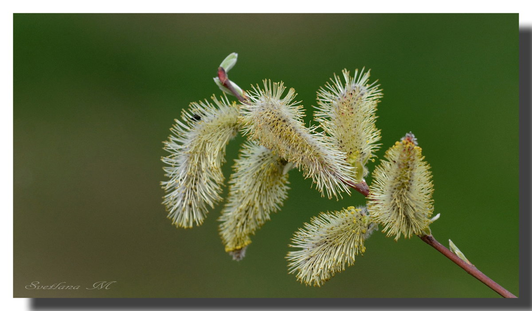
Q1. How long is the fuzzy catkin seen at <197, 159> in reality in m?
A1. Looks like 0.04 meters.

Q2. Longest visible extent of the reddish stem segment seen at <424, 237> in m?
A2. 0.10 meters.

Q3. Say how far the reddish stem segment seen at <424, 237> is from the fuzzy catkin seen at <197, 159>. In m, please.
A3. Roughly 0.07 meters.

